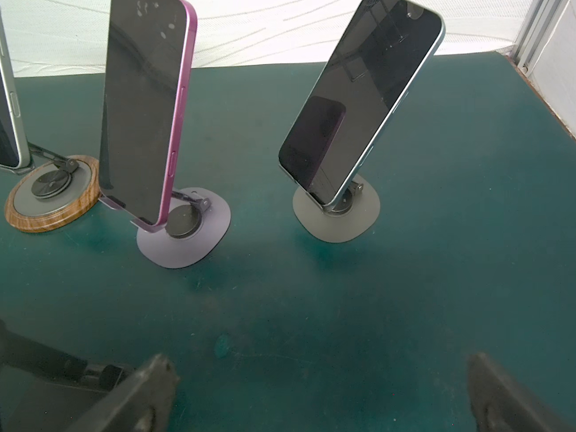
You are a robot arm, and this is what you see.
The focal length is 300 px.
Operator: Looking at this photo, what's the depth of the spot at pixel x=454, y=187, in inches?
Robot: About 11.5 inches.
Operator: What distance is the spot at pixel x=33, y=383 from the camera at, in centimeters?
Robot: About 23.3 centimeters.
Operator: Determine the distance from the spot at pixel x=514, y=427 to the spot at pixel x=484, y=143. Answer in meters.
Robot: About 0.331 meters.
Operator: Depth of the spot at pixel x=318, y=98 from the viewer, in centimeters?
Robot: About 23.4 centimeters.
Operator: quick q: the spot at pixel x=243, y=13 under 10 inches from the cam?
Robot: Nope.
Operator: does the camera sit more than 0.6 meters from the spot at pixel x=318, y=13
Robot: Nope.
